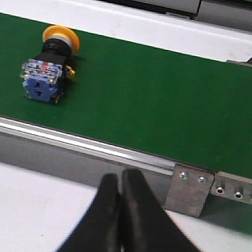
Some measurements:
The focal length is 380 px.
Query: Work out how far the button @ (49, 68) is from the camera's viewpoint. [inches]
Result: roughly 13.4 inches
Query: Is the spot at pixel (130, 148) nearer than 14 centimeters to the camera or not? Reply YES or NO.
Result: NO
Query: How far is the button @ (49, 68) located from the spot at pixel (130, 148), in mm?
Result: roughly 102 millimeters
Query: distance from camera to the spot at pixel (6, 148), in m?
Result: roughly 0.374 meters
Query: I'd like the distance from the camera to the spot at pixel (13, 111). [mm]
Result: roughly 339 millimeters
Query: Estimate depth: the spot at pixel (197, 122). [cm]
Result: roughly 35.2 centimeters
